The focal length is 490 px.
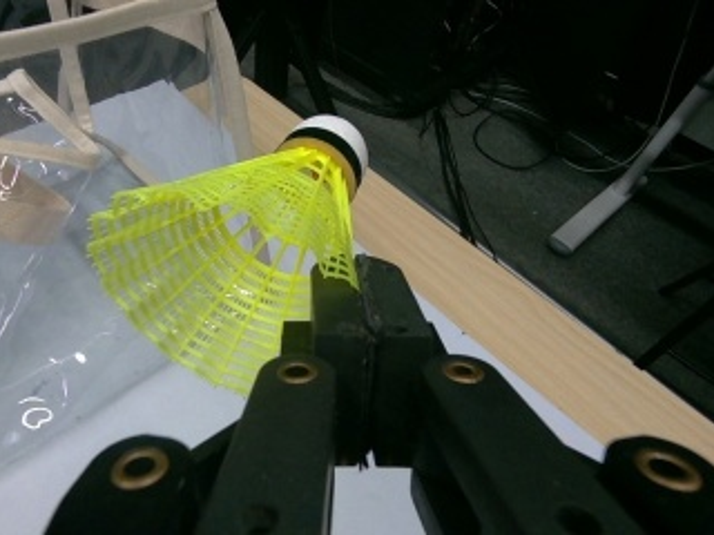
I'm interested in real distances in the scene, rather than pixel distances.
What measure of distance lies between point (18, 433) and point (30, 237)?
115 mm

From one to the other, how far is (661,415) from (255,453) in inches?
15.82

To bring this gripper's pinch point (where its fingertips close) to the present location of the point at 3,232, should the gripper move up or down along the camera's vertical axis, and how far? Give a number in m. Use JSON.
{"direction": "up", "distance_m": 0.028}

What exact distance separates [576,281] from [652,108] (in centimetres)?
74.9

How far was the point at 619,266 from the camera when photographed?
54.59 inches

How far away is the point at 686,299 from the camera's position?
1.348 m

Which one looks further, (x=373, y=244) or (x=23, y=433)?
(x=373, y=244)

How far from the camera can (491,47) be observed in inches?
70.57

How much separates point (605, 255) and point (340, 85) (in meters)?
1.021

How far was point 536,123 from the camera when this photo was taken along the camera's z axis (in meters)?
1.754

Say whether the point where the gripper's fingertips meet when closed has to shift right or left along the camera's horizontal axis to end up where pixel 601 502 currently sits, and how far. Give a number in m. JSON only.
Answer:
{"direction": "right", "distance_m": 0.027}

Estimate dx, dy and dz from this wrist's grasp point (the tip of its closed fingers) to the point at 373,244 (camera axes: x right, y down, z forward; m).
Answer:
(0.016, -0.029, 0.320)

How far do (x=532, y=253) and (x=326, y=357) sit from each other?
1373 millimetres

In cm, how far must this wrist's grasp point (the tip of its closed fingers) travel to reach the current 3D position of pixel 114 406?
23.6

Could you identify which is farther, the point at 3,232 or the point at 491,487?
the point at 3,232

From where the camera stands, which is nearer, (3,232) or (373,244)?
(3,232)

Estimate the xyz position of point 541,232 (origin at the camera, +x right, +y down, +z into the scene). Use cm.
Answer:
(51.4, -9.7, 141.7)

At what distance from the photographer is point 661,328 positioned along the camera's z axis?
1.272 metres

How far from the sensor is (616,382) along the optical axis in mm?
383

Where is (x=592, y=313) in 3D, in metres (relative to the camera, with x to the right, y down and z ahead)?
(0.584, 0.115, 1.267)

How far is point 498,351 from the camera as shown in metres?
0.383

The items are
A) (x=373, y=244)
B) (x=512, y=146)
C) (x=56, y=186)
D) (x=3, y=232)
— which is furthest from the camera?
(x=512, y=146)

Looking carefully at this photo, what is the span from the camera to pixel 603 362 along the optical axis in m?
0.392

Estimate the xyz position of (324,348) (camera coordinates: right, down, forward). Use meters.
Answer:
(-0.005, 0.013, 0.080)

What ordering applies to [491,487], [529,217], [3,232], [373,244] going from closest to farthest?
[491,487] → [3,232] → [373,244] → [529,217]

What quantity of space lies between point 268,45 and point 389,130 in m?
0.467

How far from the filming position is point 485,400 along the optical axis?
0.225 ft
